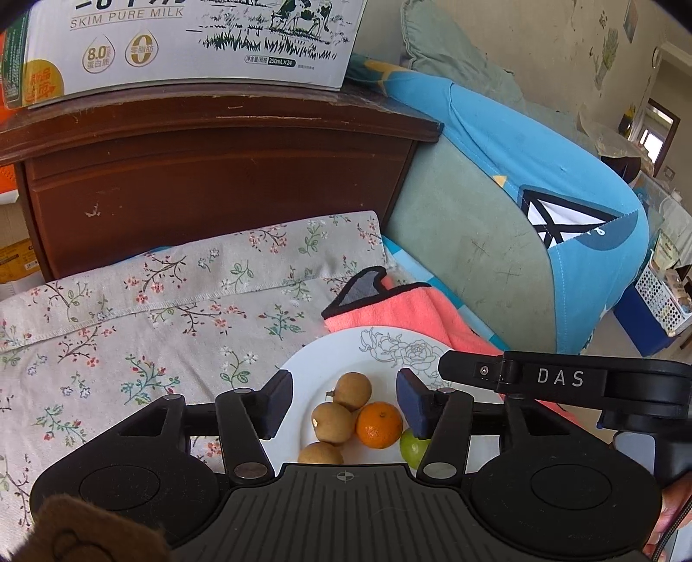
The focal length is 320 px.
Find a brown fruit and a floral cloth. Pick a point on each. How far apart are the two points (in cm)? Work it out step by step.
Brown fruit: pixel (351, 391), depth ≈ 21.8 cm
Floral cloth: pixel (203, 319), depth ≈ 26.4 cm
Gap across the image ≈ 13.8 cm
Depth gap = 26.4 - 21.8 = 4.6 cm
Distance = √(gap across the image² + depth gap²) = √(13.8² + 4.6²) = 14.5 cm
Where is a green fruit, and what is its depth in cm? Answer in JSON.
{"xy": [411, 447], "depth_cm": 19.6}
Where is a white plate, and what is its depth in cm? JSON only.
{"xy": [376, 352], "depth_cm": 26.7}
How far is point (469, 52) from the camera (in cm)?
58.7
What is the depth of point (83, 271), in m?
0.239
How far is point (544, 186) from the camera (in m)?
0.282
